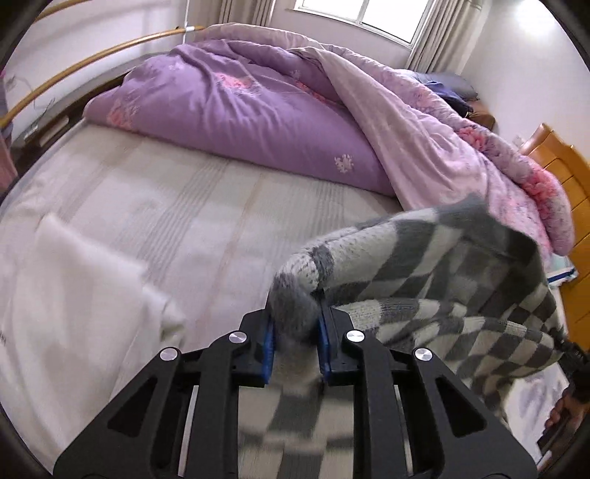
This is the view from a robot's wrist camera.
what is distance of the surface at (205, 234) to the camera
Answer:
249 millimeters.
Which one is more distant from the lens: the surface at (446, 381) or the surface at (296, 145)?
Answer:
The surface at (296, 145).
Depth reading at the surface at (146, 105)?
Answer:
316 millimeters.
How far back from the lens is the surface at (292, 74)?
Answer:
480 millimeters.
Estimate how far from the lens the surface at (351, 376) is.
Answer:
63 millimeters.
